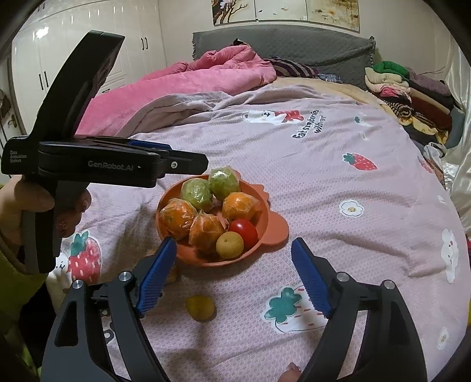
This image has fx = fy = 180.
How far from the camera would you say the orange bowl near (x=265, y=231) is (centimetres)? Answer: 18.1 centimetres
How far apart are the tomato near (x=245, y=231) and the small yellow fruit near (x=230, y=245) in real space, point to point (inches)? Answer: 0.9 inches
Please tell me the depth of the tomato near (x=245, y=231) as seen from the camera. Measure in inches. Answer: 6.7 inches
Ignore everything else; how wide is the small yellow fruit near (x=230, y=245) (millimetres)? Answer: 26 millimetres
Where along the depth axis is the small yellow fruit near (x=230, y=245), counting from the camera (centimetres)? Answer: 15.7 centimetres
